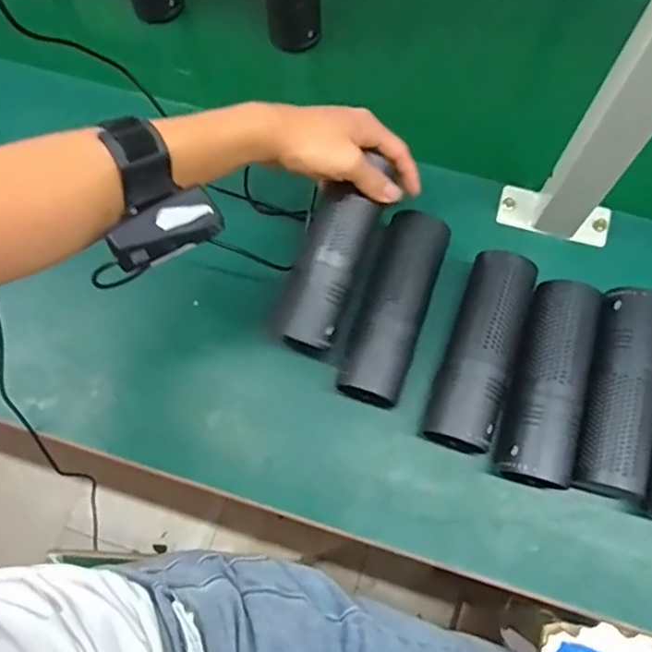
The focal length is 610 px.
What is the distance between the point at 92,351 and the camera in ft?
1.862

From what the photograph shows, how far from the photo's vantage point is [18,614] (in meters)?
0.353

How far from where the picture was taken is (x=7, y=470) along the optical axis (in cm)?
128.6

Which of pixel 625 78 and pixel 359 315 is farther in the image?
pixel 359 315

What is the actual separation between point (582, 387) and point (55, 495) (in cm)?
116.8

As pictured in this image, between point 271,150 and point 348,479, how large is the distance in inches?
10.64

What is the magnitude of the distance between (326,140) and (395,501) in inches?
11.37

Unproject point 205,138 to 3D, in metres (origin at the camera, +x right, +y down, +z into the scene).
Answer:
(-0.080, -0.125, 0.406)

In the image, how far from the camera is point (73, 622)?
14.52 inches

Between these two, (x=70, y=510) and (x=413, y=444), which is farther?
(x=70, y=510)

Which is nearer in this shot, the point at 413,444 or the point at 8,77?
the point at 413,444

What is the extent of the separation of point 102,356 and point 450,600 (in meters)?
0.766

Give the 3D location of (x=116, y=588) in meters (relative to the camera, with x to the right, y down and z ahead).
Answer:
(-0.147, 0.185, 0.425)

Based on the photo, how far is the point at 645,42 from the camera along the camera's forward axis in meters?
0.346

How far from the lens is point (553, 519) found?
0.495 meters

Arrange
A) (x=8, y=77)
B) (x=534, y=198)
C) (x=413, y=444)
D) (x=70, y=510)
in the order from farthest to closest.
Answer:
(x=70, y=510)
(x=8, y=77)
(x=534, y=198)
(x=413, y=444)

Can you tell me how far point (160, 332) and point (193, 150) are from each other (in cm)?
21.6

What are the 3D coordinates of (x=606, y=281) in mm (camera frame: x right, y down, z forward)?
(252, -40, 547)

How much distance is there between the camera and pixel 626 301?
490mm

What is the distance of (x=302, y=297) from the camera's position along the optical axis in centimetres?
48.9

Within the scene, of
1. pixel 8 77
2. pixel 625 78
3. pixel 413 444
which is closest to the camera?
pixel 625 78

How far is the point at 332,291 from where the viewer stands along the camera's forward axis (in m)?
0.489

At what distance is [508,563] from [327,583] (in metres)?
0.158
